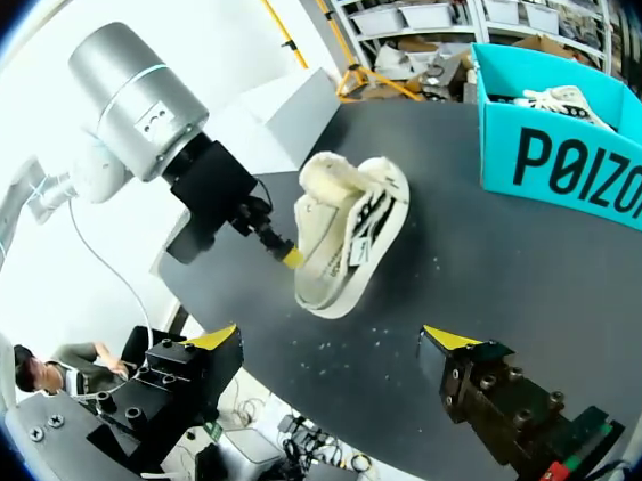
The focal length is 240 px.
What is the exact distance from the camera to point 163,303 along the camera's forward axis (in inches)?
57.08

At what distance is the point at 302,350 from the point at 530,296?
0.313 metres

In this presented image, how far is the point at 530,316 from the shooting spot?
0.638ft

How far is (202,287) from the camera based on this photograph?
18.98 inches

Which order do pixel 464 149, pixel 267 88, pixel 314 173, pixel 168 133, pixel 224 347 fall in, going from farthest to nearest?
pixel 267 88
pixel 464 149
pixel 314 173
pixel 168 133
pixel 224 347

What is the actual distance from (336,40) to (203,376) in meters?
2.583

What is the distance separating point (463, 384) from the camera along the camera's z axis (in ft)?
0.189

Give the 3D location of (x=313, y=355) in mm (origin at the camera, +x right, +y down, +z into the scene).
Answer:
(-12, 155, 301)

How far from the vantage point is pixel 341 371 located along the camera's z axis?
0.273m

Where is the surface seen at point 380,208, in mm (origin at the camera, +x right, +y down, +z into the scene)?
(72, -40, 285)

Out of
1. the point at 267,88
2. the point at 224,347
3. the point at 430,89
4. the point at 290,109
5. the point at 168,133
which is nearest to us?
the point at 224,347

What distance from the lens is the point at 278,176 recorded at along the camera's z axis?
1.837 ft

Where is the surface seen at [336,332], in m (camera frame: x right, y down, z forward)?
(0.020, 0.122, 0.304)

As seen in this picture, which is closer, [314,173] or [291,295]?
[314,173]

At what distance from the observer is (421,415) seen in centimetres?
20.2

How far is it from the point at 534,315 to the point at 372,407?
22.7 centimetres

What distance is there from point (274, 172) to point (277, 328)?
385mm

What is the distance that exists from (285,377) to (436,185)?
0.374 metres

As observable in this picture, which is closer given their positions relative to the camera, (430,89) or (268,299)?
(268,299)

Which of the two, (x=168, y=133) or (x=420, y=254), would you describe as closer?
(x=168, y=133)

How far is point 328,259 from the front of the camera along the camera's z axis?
0.305 metres

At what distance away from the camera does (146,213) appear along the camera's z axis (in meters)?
1.266

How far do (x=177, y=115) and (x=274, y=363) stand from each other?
1.090ft
